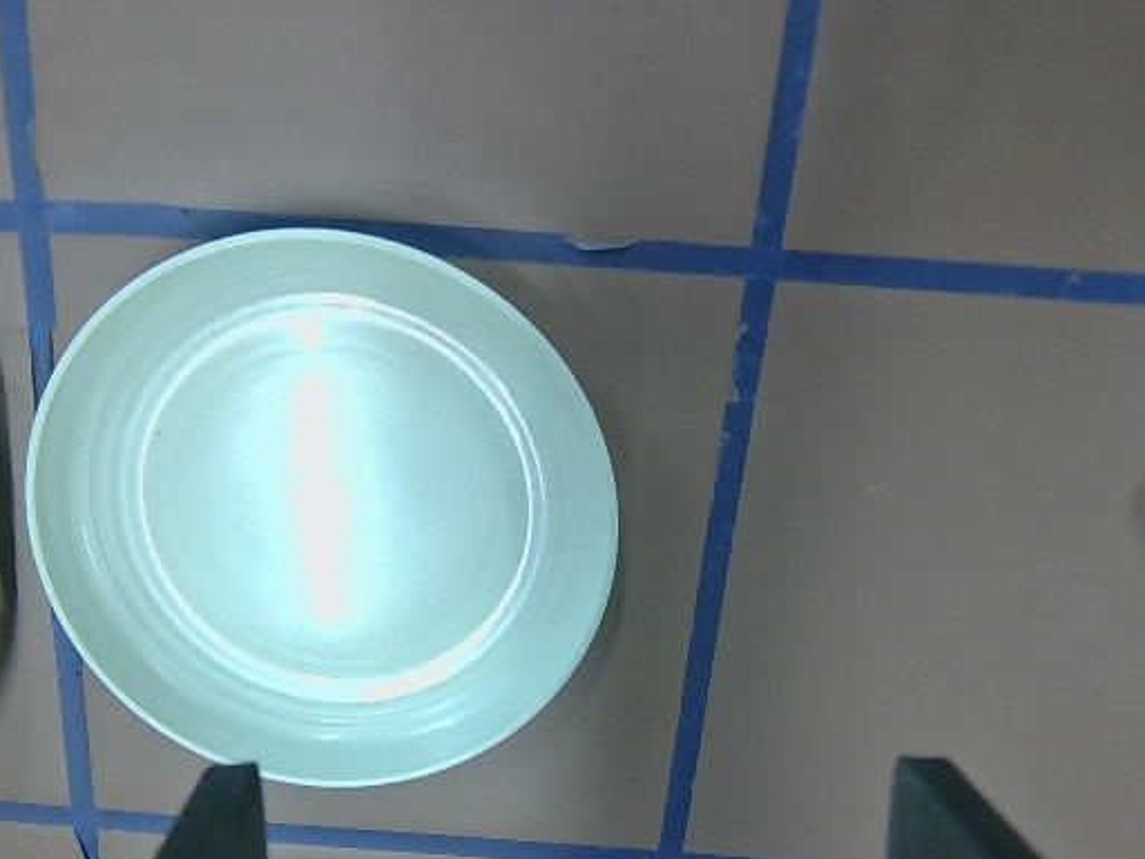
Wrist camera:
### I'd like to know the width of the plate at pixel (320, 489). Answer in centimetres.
19.5 centimetres

